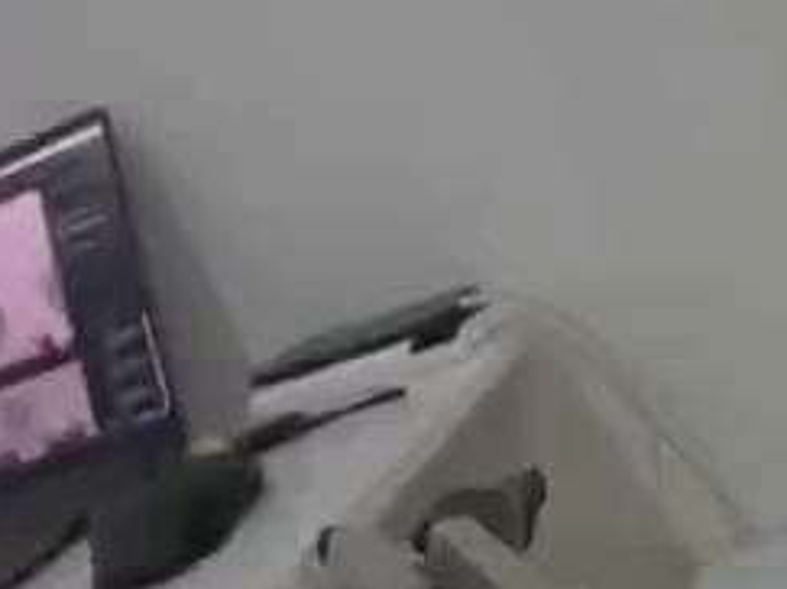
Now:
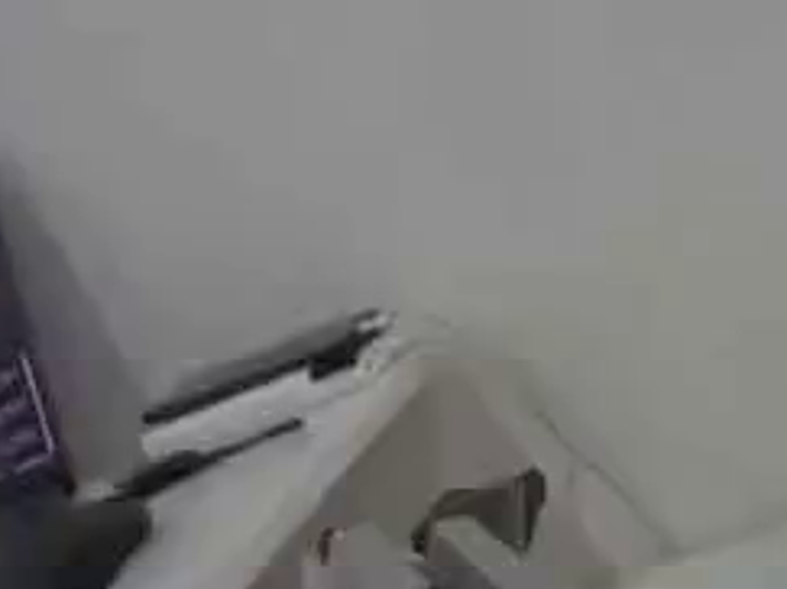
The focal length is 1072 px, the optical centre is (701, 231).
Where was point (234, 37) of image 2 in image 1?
[352, 19]
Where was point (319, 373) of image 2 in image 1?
[419, 346]
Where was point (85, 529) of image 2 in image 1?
[202, 480]
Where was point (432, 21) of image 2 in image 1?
[541, 9]
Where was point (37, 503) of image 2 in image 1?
[154, 453]
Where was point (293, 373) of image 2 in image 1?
[395, 345]
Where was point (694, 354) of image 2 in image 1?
[781, 345]
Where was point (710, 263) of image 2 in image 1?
out of view
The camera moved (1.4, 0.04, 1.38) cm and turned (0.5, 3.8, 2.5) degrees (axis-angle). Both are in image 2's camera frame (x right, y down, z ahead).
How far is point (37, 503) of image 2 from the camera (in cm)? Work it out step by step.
In image 1: (154, 453)
Lens distortion: small
With the camera's turn undone = (154, 453) rotated by (-0.5, -3.8, -2.5) degrees = (71, 497)
Shift in x = 71 - 37 = 34 px
Pixels from centre = 71 - 701 = -630 px
Depth = (focal length * move right - pixels from centre * move ahead) / shift = (1072 * 1.4 - (-630) * 1.38) / 34 = (1500.8 - (-869.4)) / 34 = 2370.2 / 34 = 69.7 cm
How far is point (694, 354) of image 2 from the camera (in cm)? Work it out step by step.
In image 1: (781, 345)
Lens distortion: small
With the camera's turn undone = (781, 345) rotated by (-0.5, -3.8, -2.5) degrees = (715, 352)
Shift in x = 715 - 694 = 21 px
Pixels from centre = 715 - 701 = 14 px
Depth = (focal length * move right - pixels from centre * move ahead) / shift = (1072 * 1.4 - 14 * 1.38) / 21 = (1500.8 - 19.32) / 21 = 1481.48 / 21 = 70.5 cm
